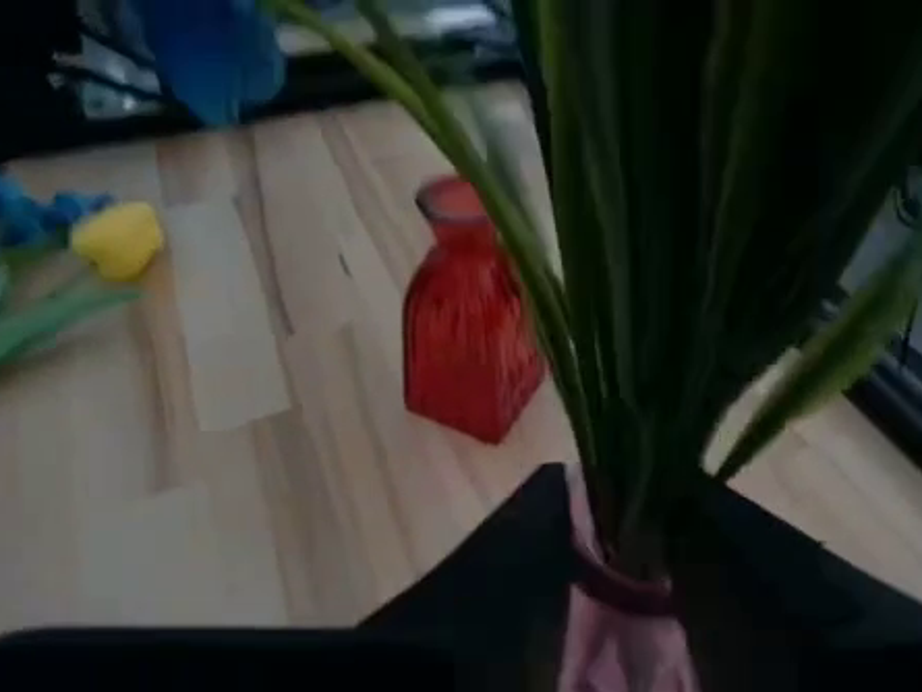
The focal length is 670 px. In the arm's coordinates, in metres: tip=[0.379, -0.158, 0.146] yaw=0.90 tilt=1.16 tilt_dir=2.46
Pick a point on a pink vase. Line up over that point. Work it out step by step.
Pink vase: pixel (628, 690)
Where the gripper would land: (625, 489)
Error right in the picture ≈ 0.001 m
Error up in the picture ≈ -0.022 m
Picture right, in the arm's axes = (cos(yaw), sin(yaw)) = (cos(0.90), sin(0.90)) = (0.622, 0.783)
Picture up, in the arm's axes = (-sin(yaw), cos(yaw)) = (-0.783, 0.622)
Move = error right · picture right + error up · picture up = 0.001 · (0.622, 0.783) + (-0.022) · (-0.783, 0.622) = (0.018, -0.013) m
Goal = tip + move = (0.379, -0.158) + (0.018, -0.013) = (0.397, -0.171) m
Length of the move = √(0.018² + (-0.013)²) = 0.022 m
Lined up to begin with (within 0.02 m)? 0.022 ≥ 0.02, so no
